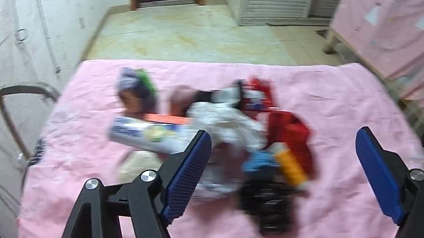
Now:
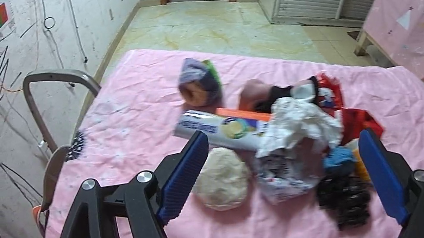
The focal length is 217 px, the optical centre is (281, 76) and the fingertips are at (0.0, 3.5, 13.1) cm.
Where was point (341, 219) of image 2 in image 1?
[261, 225]
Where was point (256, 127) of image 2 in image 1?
[175, 131]
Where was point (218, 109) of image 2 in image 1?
[147, 114]
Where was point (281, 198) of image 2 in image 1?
[198, 201]
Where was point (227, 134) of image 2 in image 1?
[148, 138]
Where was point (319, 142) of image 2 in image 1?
[235, 146]
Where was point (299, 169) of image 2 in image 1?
[220, 172]
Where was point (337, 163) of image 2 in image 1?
[256, 168]
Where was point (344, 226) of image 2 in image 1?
[266, 232]
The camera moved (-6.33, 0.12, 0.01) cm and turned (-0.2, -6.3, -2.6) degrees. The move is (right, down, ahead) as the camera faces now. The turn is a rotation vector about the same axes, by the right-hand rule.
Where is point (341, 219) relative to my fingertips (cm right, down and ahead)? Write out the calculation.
Match in image 1: (261, 225)
Lens distortion: too large to triangulate
Depth by eye ~ 16.6 cm
Right of the camera ~ 5.6 cm
Down from the camera ~ 13.6 cm
Offset = (right, down, depth) - fingertips = (5.6, 13.6, 16.6) - (0.0, 3.5, 13.1) = (5.6, 10.1, 3.5) cm
Is that point where the fingertips would close? no
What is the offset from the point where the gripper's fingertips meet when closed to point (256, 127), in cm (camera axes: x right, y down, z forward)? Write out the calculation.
Match in image 1: (175, 131)
Lens distortion: too large to triangulate
Depth by eye ~ 20.8 cm
Right of the camera ~ -2.5 cm
Down from the camera ~ 5.1 cm
Offset = (right, down, depth) - fingertips = (-2.5, 5.1, 20.8) - (0.0, 3.5, 13.1) = (-2.5, 1.6, 7.7) cm
Is that point where the fingertips would close? no
